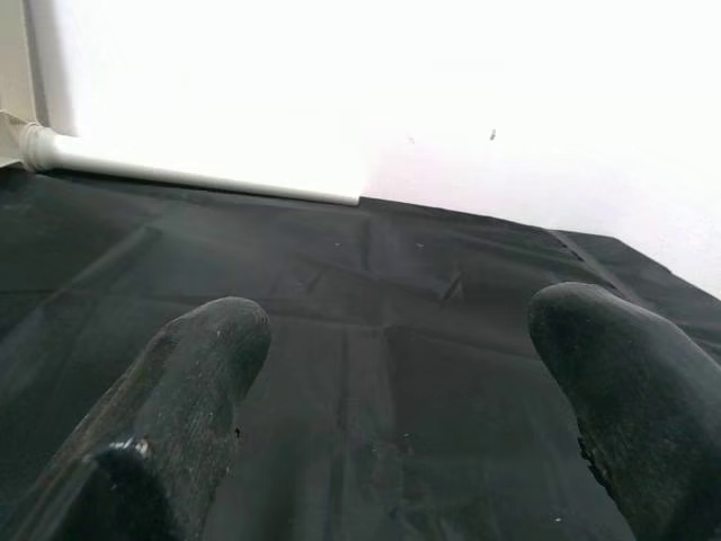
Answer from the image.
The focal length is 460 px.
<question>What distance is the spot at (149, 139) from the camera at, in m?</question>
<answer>0.539 meters.</answer>
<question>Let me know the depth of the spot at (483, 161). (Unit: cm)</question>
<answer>62.6 centimeters.</answer>
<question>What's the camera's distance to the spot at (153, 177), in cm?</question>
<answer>55.8 centimeters.</answer>
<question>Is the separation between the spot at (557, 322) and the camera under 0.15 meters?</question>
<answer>Yes.</answer>
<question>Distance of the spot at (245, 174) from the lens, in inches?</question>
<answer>22.8 inches.</answer>
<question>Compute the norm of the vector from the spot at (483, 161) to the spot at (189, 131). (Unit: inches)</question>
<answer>15.2 inches.</answer>
